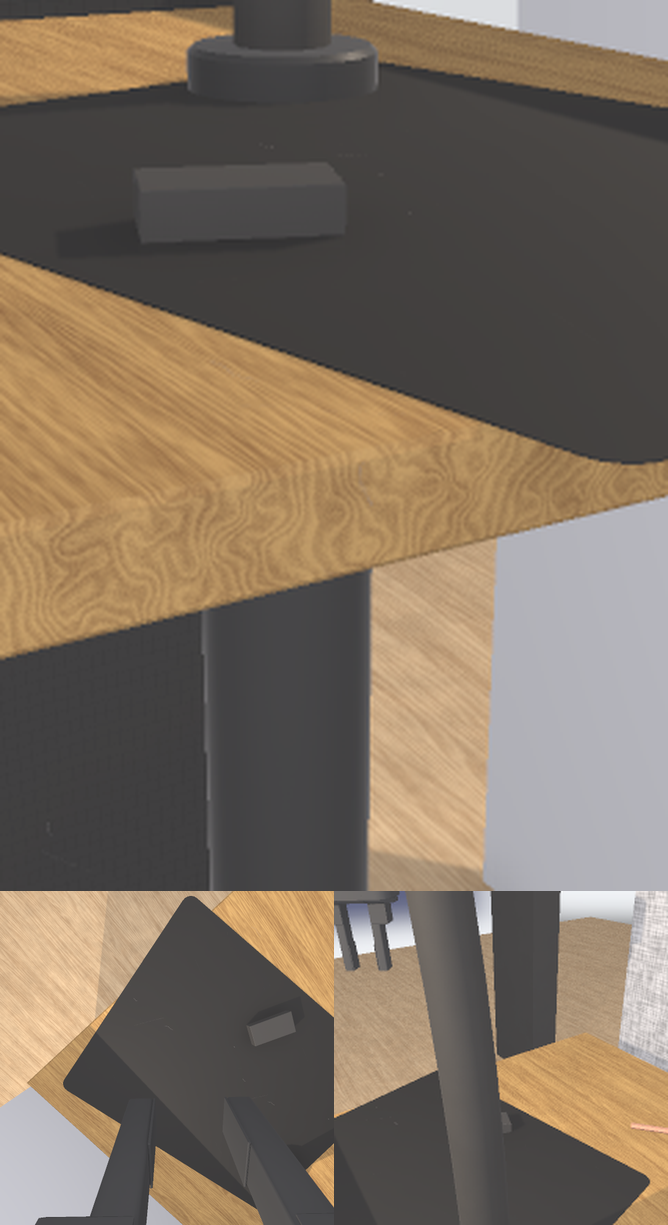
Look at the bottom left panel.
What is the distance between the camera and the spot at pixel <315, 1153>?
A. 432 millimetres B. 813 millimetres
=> A
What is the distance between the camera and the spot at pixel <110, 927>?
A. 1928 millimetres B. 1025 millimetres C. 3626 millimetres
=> B
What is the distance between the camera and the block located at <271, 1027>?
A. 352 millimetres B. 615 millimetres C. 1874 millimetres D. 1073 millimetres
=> A
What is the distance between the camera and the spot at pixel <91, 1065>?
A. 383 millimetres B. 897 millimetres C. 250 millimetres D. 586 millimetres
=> A
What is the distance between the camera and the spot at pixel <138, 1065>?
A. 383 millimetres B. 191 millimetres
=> A
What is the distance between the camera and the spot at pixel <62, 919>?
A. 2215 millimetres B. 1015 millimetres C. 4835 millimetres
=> B
